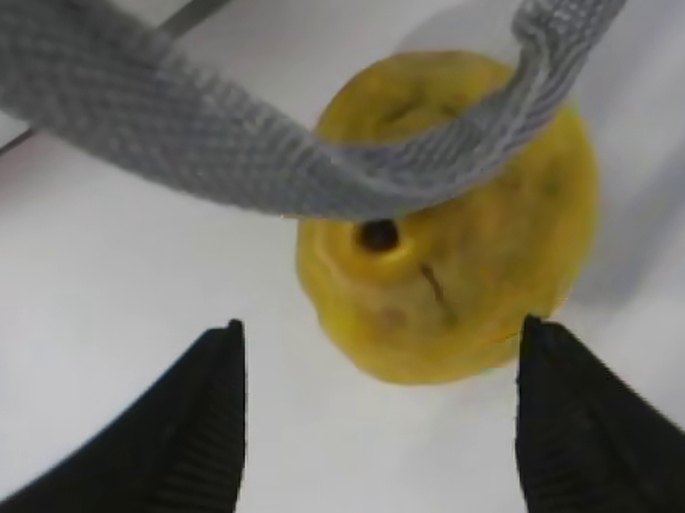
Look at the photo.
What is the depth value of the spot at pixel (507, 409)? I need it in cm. 21.1 centimetres
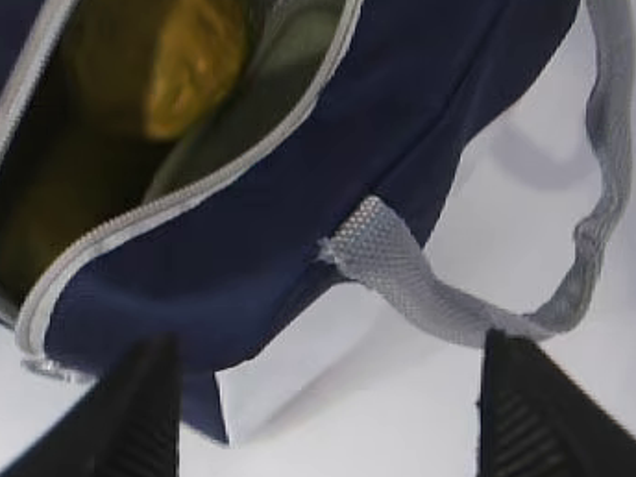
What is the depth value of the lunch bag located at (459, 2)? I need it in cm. 23.4 centimetres
